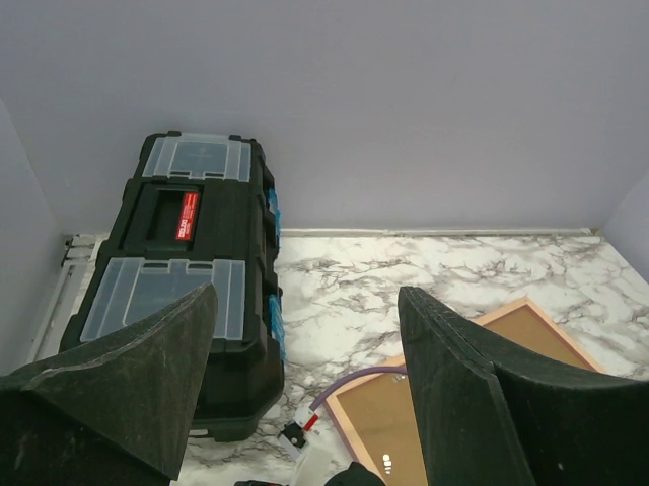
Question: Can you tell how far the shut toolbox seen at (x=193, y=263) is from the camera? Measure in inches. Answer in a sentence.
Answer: From where the picture was taken, the shut toolbox seen at (x=193, y=263) is about 16.7 inches away.

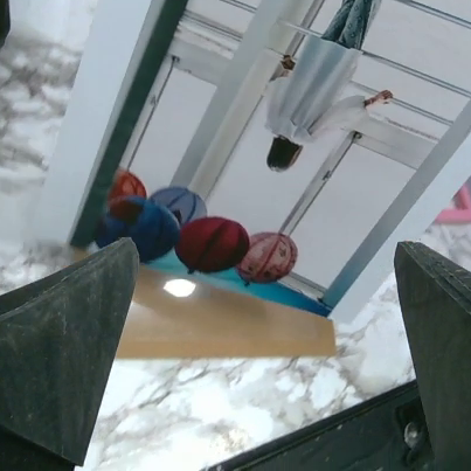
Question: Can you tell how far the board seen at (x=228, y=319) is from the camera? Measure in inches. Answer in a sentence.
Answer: From where the picture was taken, the board seen at (x=228, y=319) is about 18.6 inches away.

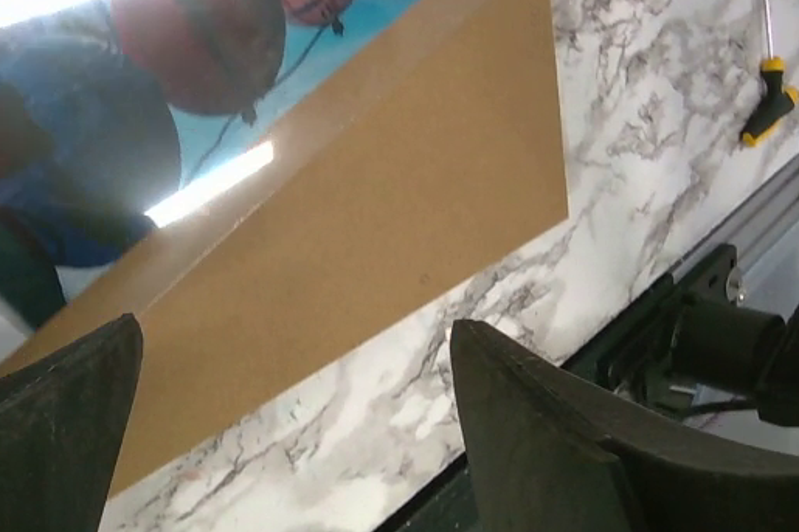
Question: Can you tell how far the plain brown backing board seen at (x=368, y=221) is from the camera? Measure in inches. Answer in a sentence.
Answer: From where the picture was taken, the plain brown backing board is about 10.1 inches away.

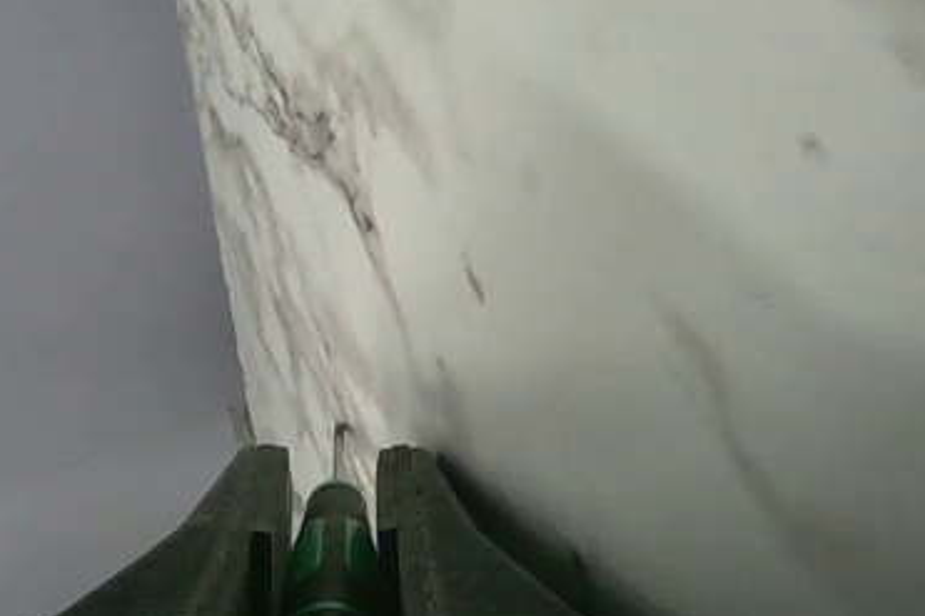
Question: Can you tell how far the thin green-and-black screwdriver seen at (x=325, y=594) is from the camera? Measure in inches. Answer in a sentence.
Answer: From where the picture was taken, the thin green-and-black screwdriver seen at (x=325, y=594) is about 4.2 inches away.

